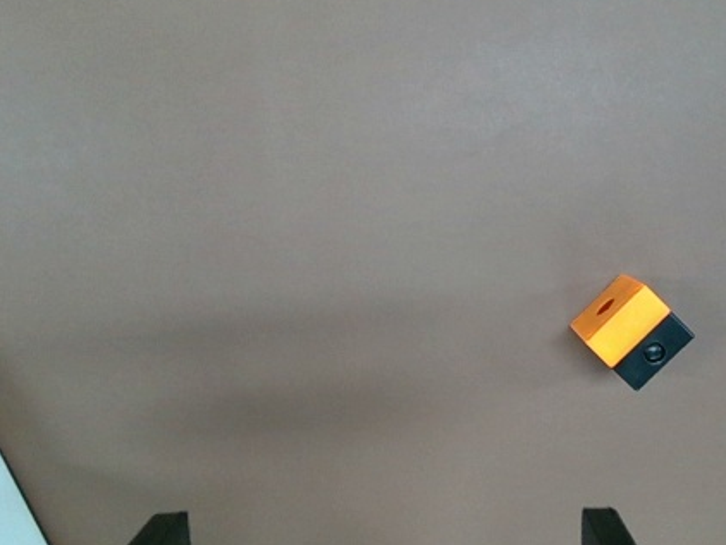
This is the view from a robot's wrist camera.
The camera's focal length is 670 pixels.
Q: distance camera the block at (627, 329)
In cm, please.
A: approx. 55.0 cm
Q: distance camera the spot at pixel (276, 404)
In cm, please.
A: approx. 67.2 cm
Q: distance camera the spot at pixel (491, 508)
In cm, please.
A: approx. 66.4 cm
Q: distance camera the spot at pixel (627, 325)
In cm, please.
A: approx. 54.9 cm
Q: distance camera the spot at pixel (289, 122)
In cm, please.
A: approx. 63.2 cm
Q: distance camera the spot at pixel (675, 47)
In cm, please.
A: approx. 58.2 cm
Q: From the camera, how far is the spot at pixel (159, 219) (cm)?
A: approx. 65.8 cm
